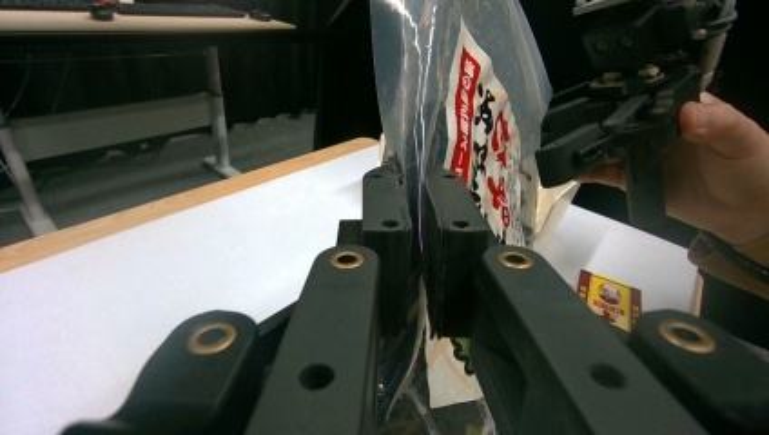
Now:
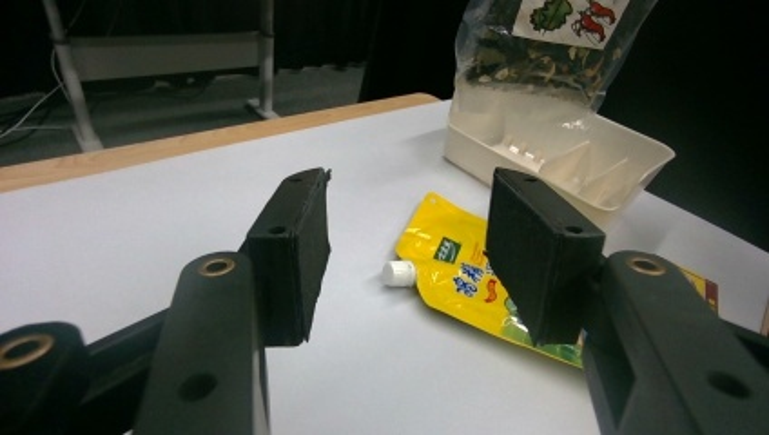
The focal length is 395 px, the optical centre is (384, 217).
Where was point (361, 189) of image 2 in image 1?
[299, 244]
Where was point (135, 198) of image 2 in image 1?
[64, 287]
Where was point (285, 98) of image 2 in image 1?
[243, 152]
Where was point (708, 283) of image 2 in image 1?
[632, 291]
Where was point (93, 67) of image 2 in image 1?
[37, 147]
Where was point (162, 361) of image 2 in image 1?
on the gripper
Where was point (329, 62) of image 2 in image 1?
[282, 112]
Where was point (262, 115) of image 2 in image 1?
[220, 172]
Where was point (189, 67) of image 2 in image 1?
[140, 135]
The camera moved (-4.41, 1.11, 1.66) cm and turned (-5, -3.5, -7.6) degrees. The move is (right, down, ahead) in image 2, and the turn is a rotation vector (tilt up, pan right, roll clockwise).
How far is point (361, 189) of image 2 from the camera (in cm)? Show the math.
Same point in image 1: (299, 244)
Lens distortion: small
Corrected for the turn = (299, 244) rotated by (5, 3.5, 7.6) degrees = (323, 200)
Parallax in x = 323 - 361 = -38 px
Pixels from centre = 323 - 384 = -61 px
Depth = (focal length × move right - pixels from centre × move ahead) / parallax = (395 × (-4.41) - (-61) × 1.66) / (-38) = (-1741.95 - (-101.26)) / (-38) = -1640.69 / (-38) = 43.2 cm
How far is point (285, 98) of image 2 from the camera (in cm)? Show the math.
Same point in image 1: (243, 152)
Lens distortion: small
Corrected for the turn = (243, 152) rotated by (5, 3.5, 7.6) degrees = (279, 101)
Parallax in x = 279 - 285 = -6 px, too small to triangulate
Estimated depth ≈ 220.1 cm
